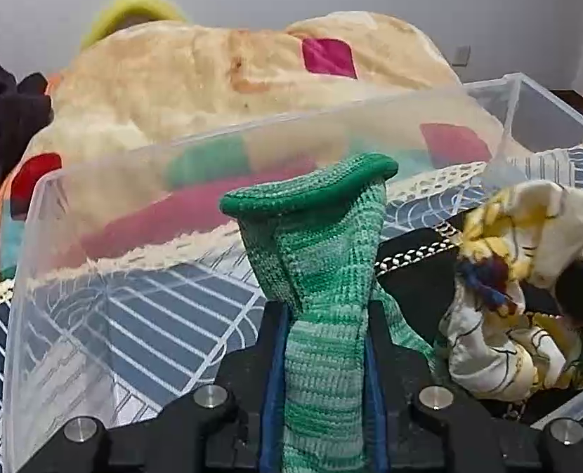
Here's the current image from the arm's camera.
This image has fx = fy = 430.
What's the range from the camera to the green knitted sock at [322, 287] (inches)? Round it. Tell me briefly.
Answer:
Maybe 4 inches.
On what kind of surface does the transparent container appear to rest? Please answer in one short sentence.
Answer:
It appears to rest on patterned bedding with blue and white lines.
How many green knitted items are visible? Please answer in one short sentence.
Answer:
There is one green knitted item visible.
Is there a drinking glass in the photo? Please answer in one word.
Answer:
No
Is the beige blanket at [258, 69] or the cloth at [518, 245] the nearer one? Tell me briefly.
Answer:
The cloth, by the look of it.
